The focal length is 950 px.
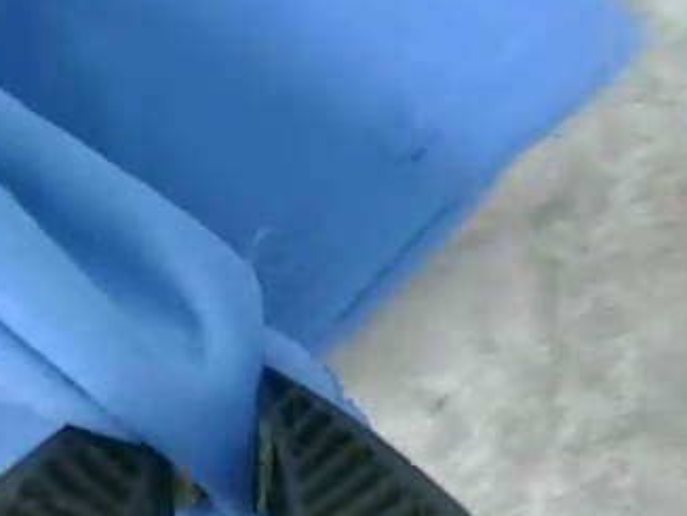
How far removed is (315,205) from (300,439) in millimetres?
69

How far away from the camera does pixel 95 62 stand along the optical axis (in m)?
0.17

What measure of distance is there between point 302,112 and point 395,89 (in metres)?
0.02

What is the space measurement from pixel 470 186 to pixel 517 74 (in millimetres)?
23

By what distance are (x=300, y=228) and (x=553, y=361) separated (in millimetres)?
66

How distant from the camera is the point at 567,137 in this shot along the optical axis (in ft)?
0.63

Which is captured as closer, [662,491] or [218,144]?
[218,144]

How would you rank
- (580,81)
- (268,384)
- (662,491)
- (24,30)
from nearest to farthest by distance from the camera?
(268,384)
(24,30)
(580,81)
(662,491)

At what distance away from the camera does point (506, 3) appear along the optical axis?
17.4 cm

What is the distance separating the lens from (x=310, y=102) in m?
0.17

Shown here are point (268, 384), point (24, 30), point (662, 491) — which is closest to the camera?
point (268, 384)

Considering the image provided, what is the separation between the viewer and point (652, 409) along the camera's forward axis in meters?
0.21

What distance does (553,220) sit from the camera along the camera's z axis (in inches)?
7.76

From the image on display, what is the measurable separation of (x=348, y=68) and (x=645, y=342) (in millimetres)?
90

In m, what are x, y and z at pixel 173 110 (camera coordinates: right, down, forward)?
(-0.031, -0.027, 0.170)

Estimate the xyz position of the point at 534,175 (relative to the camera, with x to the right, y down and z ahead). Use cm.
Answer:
(3.8, -1.7, 19.4)

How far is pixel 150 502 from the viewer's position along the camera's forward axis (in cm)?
10.8

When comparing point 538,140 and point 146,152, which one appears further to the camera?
point 538,140

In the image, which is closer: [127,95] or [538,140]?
[127,95]

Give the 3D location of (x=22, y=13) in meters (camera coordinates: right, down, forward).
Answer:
(-0.056, -0.043, 0.163)

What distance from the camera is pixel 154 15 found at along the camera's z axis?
16.5 centimetres

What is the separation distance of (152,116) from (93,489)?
0.08 metres

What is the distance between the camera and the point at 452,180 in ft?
0.60
